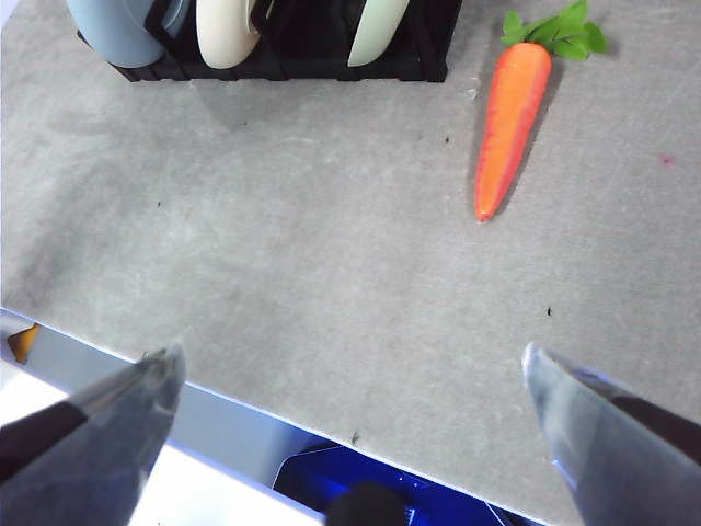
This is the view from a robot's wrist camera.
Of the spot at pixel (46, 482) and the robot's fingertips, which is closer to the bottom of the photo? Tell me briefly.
The spot at pixel (46, 482) is closer to the bottom edge than the robot's fingertips.
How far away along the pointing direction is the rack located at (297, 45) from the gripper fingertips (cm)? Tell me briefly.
41.9cm more.
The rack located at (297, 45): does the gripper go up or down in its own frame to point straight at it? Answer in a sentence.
You'd move up.
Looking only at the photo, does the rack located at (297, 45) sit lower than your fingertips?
No.
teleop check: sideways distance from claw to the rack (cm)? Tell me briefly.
For the rack: 6.0cm to the left.
